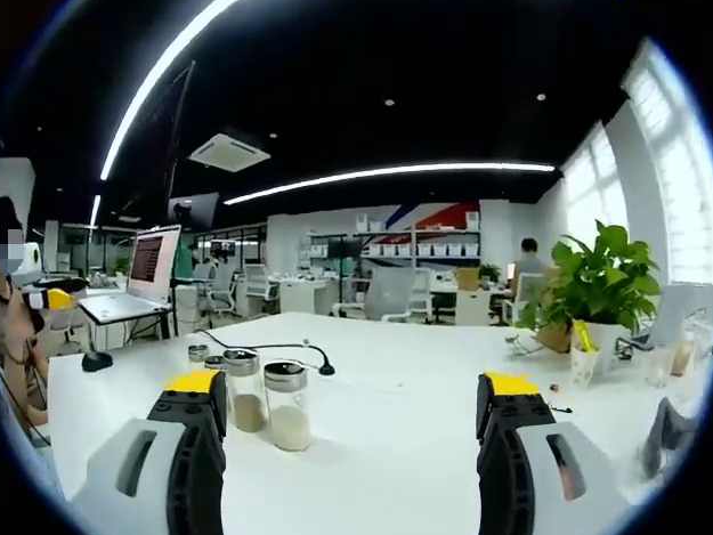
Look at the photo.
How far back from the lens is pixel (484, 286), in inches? 102.5 in
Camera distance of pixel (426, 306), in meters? 2.512 m
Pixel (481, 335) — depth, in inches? 31.6 in
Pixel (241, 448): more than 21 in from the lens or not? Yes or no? no
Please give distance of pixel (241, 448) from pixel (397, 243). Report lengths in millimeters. 5133 mm
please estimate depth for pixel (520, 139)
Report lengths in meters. 2.417 m
